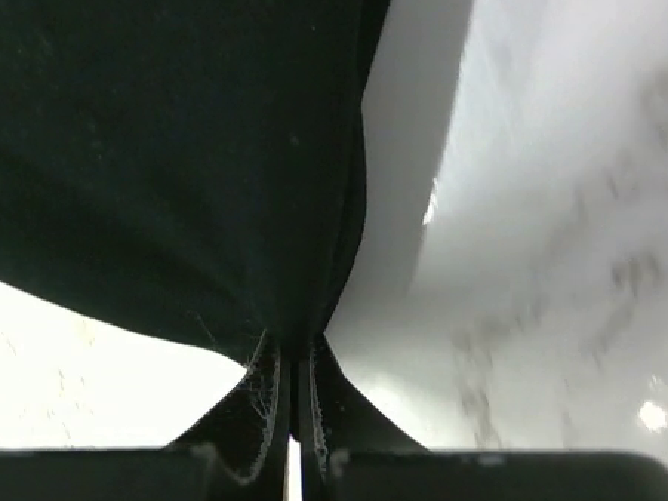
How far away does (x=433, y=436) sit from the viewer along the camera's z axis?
148 mm

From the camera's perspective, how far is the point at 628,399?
12.0 cm

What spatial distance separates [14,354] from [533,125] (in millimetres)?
233

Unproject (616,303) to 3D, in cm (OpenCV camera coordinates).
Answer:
(5.5, 1.0, 11.5)

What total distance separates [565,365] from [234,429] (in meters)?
0.076

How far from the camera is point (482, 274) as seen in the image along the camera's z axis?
0.127 m

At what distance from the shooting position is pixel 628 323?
115 millimetres

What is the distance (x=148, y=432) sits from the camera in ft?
0.698

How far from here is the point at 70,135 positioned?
0.551ft

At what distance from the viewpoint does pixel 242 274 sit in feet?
0.500

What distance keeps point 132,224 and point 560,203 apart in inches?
4.61

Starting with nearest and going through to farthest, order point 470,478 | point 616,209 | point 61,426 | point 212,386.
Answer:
point 470,478, point 616,209, point 212,386, point 61,426

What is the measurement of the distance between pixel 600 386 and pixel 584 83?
0.061m

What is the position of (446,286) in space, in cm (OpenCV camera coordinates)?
(2.5, 0.8, 13.2)

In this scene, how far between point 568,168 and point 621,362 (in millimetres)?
41

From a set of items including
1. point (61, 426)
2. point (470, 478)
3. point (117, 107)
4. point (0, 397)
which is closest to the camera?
point (470, 478)

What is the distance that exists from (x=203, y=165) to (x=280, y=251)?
31 millimetres

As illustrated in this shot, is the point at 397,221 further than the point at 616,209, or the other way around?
the point at 397,221

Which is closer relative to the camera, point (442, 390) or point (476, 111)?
point (476, 111)

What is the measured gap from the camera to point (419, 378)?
0.144 metres

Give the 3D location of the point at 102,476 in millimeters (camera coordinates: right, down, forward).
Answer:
(-13, 13, 32)

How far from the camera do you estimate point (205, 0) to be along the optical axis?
0.130 m

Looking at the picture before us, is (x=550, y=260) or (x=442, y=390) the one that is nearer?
(x=550, y=260)
